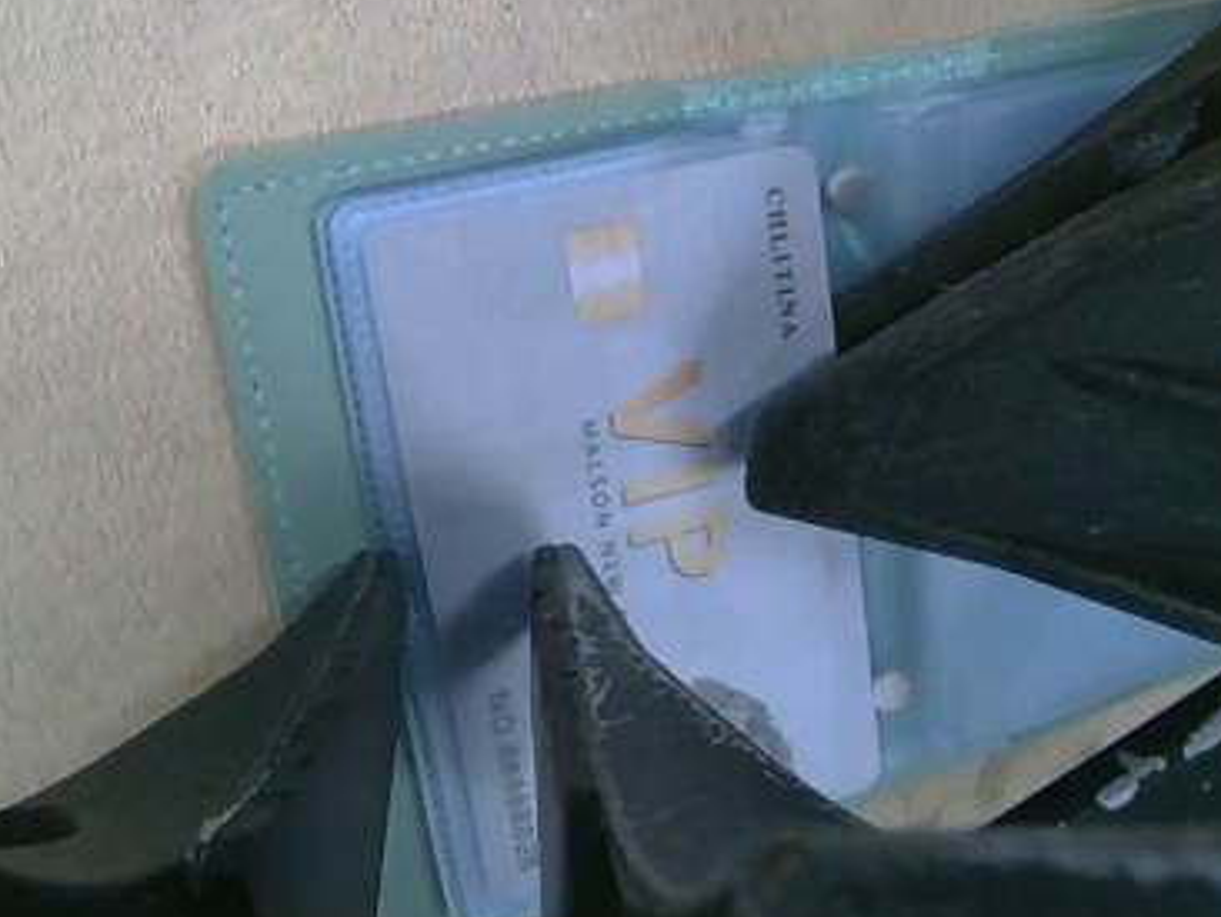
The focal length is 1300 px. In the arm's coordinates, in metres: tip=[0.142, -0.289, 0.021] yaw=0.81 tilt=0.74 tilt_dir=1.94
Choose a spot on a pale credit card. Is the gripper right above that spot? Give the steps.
Pale credit card: pixel (582, 331)
Going straight down, the gripper lands at: (455, 566)
Error right in the picture ≈ 0.016 m
Error up in the picture ≈ 0.026 m
Picture right, in the arm's axes = (cos(yaw), sin(yaw)) = (cos(0.81), sin(0.81)) = (0.689, 0.724)
Picture up, in the arm's axes = (-sin(yaw), cos(yaw)) = (-0.724, 0.689)
Move = error right * picture right + error up * picture up = 0.016 * (0.689, 0.724) + 0.026 * (-0.724, 0.689) = (-0.008, 0.029) m
Goal = tip + move = (0.142, -0.289) + (-0.008, 0.029) = (0.134, -0.260) m
Distance to move = sqrt((-0.008)^2 + 0.029^2) = 0.030 m
Lined up (within 0.02 m)? 0.030 >= 0.02, so no
